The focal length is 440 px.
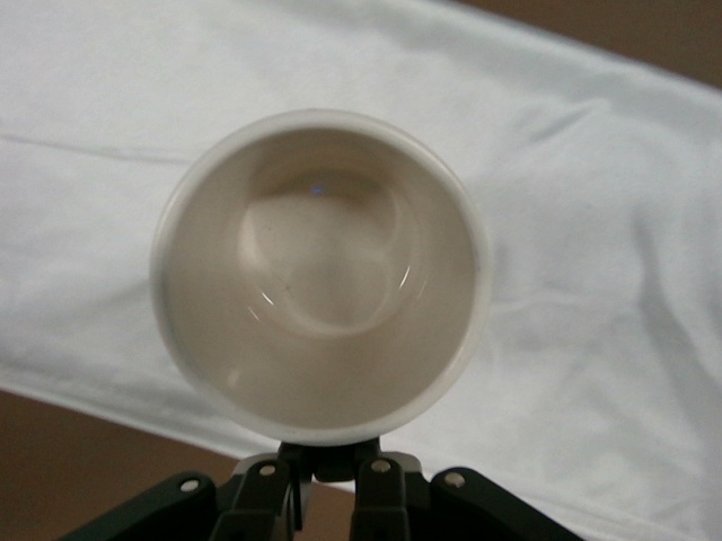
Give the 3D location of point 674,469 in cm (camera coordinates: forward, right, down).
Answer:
(33.4, 23.9, 15.2)

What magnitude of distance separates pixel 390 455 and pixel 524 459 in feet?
0.827

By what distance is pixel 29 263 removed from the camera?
313 millimetres

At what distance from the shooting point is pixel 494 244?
313 mm

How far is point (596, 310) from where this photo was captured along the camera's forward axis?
0.319 metres

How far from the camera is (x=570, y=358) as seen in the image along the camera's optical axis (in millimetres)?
323

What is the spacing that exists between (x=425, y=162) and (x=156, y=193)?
0.214 m

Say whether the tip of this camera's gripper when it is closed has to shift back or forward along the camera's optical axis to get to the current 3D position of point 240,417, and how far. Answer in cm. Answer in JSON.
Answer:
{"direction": "back", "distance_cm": 2.5}

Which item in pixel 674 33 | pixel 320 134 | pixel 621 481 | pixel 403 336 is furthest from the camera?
pixel 621 481

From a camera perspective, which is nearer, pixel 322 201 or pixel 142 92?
pixel 322 201

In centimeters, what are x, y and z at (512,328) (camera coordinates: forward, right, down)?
(32.0, 11.0, 4.1)

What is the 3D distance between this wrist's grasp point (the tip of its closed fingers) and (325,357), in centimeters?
3.3

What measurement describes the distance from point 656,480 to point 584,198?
0.226 m

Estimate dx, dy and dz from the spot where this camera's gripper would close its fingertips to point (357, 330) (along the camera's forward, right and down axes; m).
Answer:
(0.039, 0.008, -0.033)

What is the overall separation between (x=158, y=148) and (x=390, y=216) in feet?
0.657

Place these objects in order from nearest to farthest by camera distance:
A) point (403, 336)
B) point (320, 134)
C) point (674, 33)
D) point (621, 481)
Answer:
point (320, 134), point (403, 336), point (674, 33), point (621, 481)

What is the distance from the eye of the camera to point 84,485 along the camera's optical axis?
33.5 cm

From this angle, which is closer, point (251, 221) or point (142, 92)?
point (251, 221)

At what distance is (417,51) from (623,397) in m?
0.294

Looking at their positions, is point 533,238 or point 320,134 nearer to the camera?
point 320,134

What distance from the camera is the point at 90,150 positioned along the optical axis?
0.304 m

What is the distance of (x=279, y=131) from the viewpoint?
14.0 centimetres

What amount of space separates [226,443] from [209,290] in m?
0.210

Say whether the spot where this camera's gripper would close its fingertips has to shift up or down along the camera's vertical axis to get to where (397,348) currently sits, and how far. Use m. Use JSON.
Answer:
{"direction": "up", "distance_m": 0.028}

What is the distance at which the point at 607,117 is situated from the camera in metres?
0.301

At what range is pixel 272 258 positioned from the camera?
7.82 inches

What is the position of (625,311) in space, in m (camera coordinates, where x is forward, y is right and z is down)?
(0.319, 0.192, 0.029)
